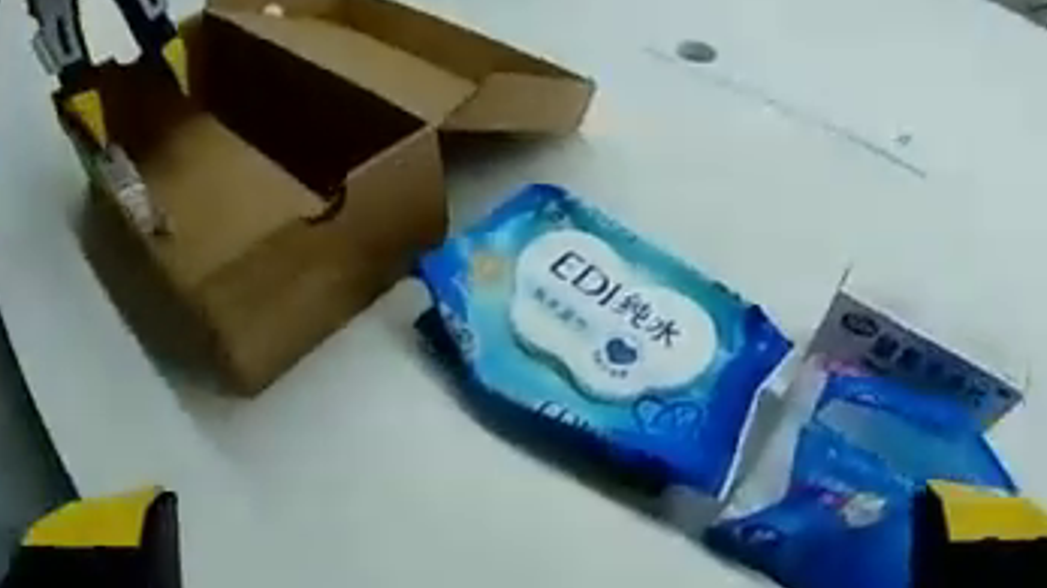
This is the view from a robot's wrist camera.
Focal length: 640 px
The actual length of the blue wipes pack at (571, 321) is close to 7 in.
